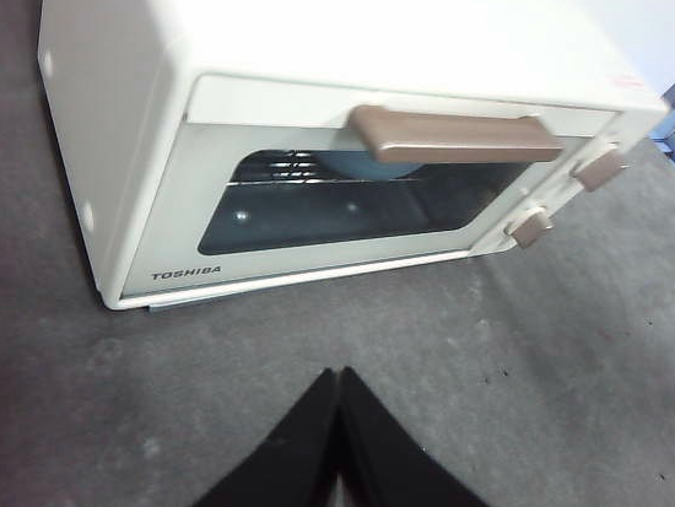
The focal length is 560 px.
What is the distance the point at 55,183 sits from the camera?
379 mm

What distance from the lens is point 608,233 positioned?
0.694 meters

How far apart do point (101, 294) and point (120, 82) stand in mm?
127

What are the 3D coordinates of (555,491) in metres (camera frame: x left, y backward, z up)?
(-0.163, -0.421, -0.179)

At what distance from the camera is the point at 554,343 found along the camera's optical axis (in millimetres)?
522

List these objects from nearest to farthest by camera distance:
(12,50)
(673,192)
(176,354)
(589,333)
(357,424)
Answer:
(357,424), (176,354), (12,50), (589,333), (673,192)

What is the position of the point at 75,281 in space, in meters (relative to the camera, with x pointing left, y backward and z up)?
(0.161, -0.345, -0.017)

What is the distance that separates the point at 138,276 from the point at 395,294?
0.228 metres

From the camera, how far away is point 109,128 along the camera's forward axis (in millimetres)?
263

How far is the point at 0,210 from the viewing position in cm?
35.0

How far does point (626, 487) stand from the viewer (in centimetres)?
45.7

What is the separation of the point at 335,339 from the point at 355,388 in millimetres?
306

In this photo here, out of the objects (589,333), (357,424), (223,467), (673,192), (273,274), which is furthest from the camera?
(673,192)

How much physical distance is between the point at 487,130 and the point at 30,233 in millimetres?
281

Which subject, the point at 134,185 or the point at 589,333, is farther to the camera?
the point at 589,333

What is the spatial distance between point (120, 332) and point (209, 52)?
0.206 metres

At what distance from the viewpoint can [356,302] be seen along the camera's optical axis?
0.440 m

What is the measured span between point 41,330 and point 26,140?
0.485 feet

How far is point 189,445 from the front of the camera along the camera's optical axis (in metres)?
0.320

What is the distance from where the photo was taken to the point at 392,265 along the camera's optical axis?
1.444ft

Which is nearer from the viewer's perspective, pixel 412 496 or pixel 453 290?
pixel 412 496

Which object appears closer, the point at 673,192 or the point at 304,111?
the point at 304,111

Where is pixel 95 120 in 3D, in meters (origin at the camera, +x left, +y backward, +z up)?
(0.122, -0.282, 0.067)
